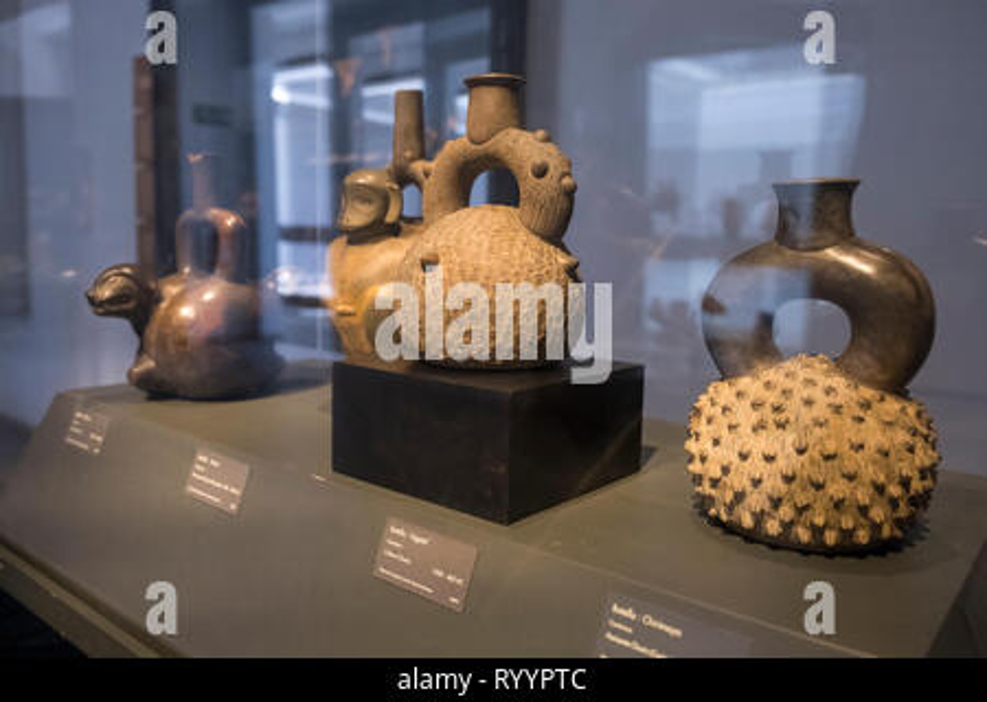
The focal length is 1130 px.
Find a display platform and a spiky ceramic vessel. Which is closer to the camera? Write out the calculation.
Display platform: at (485, 433), depth ≈ 81.2 cm
Spiky ceramic vessel: at (810, 457), depth ≈ 72.7 cm
Comparison: 72.7 < 81.2
Closer to the camera: spiky ceramic vessel
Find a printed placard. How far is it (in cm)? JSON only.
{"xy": [661, 632], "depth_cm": 68.3}
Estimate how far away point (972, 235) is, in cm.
96.4
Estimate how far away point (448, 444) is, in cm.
83.4
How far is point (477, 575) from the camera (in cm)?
76.2
